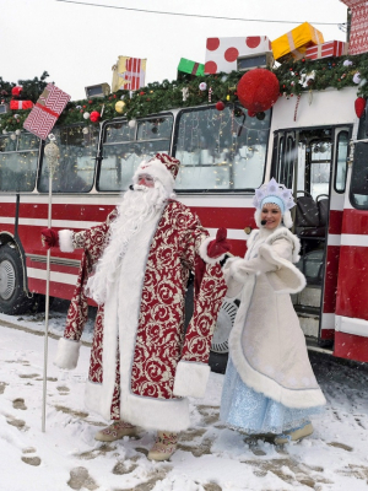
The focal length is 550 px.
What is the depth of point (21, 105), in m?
8.320
